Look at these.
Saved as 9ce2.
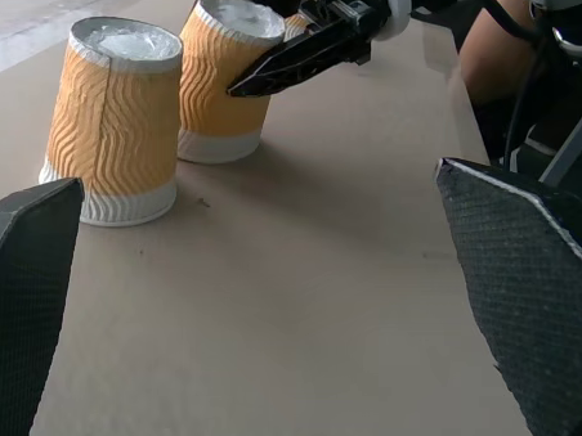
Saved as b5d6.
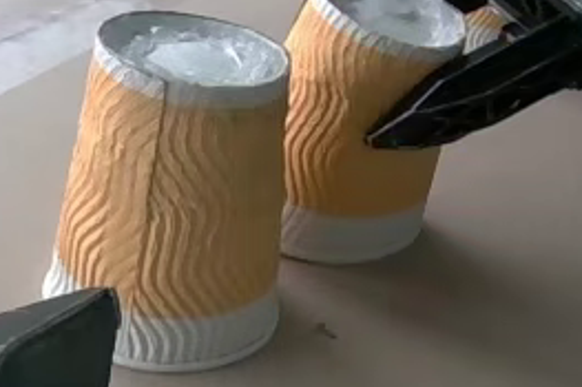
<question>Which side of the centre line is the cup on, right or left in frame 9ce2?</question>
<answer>Left.</answer>
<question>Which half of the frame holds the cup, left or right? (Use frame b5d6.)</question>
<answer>Left.</answer>
